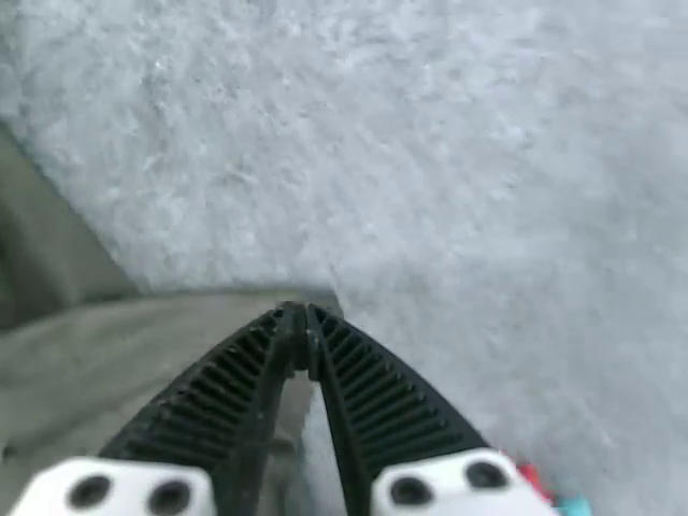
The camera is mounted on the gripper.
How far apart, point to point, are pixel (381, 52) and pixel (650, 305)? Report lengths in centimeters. about 14.0 centimeters
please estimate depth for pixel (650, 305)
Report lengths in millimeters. about 188 millimeters
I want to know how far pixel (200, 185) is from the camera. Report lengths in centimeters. about 15.8 centimeters
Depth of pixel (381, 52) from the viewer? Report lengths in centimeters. about 14.8 centimeters
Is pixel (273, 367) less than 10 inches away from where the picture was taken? yes
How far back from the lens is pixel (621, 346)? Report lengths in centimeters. about 19.4 centimeters
